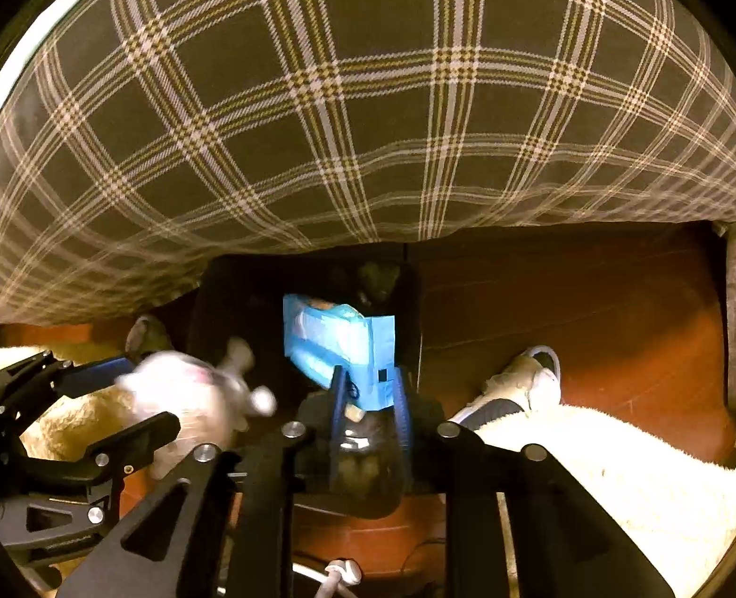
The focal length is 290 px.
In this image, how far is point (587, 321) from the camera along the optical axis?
0.388 m

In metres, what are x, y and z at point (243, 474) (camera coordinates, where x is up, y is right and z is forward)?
(-0.048, -0.034, 0.063)

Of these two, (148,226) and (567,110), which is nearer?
(567,110)

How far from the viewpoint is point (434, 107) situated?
0.246 feet

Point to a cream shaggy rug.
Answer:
(624, 466)

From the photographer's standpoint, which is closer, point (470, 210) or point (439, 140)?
point (439, 140)

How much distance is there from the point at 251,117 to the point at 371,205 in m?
0.069

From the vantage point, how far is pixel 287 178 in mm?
98

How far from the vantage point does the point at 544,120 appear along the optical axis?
0.251 ft

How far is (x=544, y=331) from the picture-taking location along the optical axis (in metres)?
0.393

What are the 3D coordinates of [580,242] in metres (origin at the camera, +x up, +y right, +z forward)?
(0.105, 0.391, 0.424)

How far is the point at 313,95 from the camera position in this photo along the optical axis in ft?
0.217

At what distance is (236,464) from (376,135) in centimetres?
11.1

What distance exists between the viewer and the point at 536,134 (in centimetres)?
8.4

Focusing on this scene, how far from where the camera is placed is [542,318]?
399mm

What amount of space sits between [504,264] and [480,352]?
15.0 cm

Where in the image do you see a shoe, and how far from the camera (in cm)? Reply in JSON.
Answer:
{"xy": [521, 380], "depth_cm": 33.2}

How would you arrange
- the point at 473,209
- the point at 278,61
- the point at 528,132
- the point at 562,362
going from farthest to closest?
the point at 562,362
the point at 473,209
the point at 528,132
the point at 278,61

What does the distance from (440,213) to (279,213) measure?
8.0cm

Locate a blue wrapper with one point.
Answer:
(337, 343)
